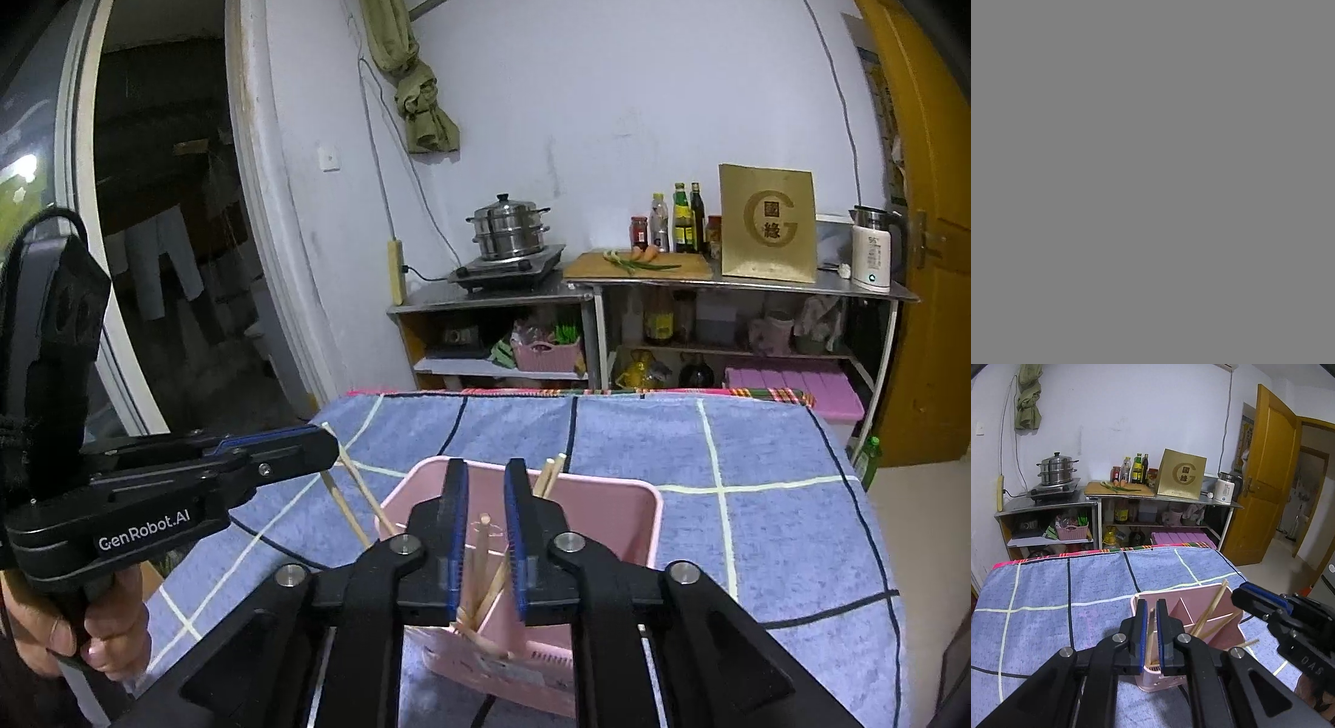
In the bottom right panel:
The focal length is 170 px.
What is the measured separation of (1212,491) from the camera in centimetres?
135.3

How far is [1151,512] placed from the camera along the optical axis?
1.462m

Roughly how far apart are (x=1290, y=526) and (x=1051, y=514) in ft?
14.281

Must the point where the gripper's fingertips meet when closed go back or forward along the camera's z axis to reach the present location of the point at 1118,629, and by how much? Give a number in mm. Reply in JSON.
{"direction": "forward", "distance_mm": 170}

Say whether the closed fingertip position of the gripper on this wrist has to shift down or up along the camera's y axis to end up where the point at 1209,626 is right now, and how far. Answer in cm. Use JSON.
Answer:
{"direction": "down", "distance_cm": 6.4}

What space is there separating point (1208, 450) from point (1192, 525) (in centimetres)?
76.6

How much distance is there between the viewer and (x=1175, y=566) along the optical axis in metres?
0.493

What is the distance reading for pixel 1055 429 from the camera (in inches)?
38.96

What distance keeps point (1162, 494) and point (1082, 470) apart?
72.2 cm

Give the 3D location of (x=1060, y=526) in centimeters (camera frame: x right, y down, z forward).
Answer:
(-60.6, -13.4, 101.2)

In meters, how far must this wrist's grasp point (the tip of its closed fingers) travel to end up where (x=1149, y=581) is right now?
0.301

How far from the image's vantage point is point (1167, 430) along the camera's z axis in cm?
124.1

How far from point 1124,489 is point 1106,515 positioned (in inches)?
15.15

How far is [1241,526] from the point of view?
4.810 feet

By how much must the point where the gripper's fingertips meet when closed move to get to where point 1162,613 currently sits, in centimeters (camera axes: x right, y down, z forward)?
(0.5, -0.5, -2.9)

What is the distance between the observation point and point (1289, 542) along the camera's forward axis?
2900 mm

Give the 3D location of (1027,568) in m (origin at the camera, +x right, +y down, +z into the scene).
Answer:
(-0.346, 0.054, 0.379)

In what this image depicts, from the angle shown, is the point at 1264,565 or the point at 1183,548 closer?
the point at 1183,548

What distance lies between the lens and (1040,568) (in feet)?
1.280

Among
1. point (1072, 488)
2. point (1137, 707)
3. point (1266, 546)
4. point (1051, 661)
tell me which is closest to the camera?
point (1051, 661)

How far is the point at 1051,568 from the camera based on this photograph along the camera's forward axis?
1.305 ft

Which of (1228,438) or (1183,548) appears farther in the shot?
(1228,438)

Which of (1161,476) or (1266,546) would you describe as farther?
(1266,546)

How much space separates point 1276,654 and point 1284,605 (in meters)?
0.281

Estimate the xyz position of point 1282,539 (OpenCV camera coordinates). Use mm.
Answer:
(2772, -210, 2930)

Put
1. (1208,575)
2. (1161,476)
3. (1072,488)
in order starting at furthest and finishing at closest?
(1161,476), (1072,488), (1208,575)

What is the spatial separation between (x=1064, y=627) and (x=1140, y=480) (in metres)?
1.303
